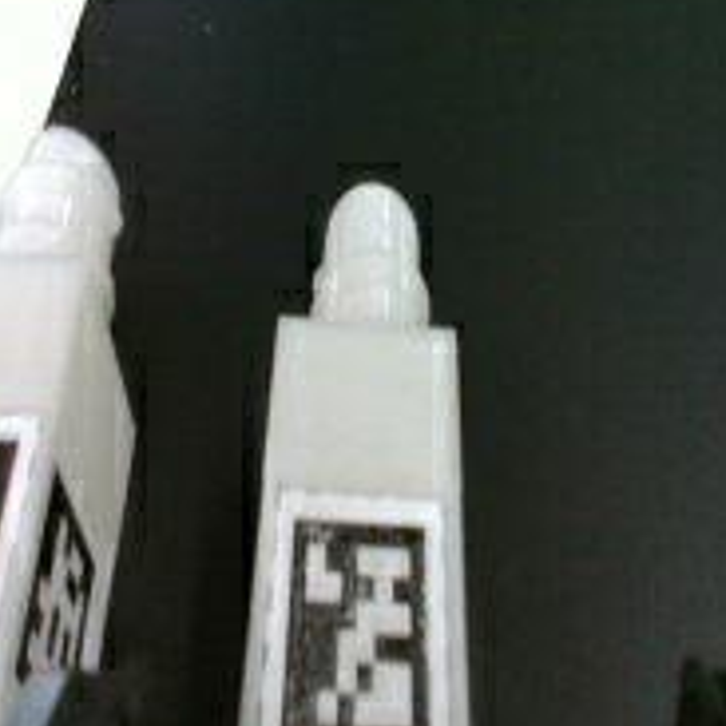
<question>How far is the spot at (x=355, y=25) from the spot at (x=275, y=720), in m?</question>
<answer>0.134 m.</answer>
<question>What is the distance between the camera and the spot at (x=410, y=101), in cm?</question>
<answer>17.5 cm.</answer>
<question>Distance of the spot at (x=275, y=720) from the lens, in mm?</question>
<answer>81 mm.</answer>
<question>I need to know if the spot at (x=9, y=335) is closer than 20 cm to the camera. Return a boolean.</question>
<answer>True</answer>
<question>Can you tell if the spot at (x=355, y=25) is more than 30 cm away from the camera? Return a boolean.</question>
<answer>False</answer>
